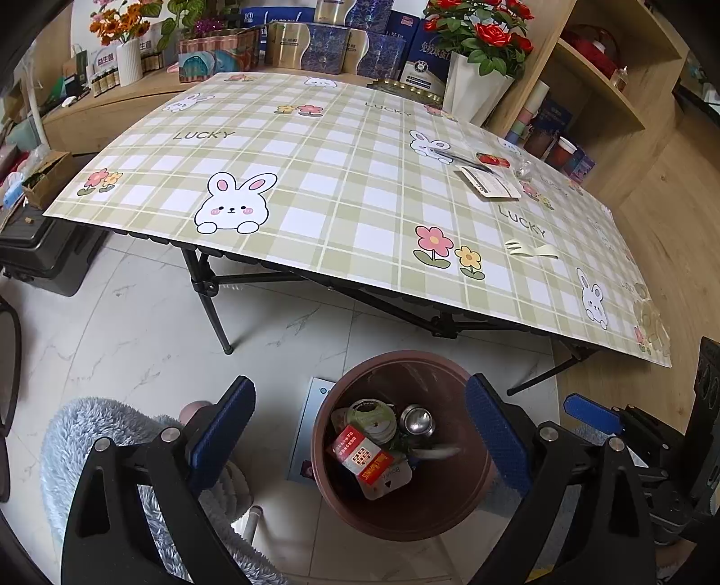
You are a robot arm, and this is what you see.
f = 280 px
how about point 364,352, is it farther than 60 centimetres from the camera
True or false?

True

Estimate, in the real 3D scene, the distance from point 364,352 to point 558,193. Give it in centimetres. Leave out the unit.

62.8

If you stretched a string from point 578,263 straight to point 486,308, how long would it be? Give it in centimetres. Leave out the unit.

26.0

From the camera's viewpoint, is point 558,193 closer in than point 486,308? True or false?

False

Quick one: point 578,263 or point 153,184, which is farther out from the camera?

point 578,263

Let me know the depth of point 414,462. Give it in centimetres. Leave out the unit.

42.2

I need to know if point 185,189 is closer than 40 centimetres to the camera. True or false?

True

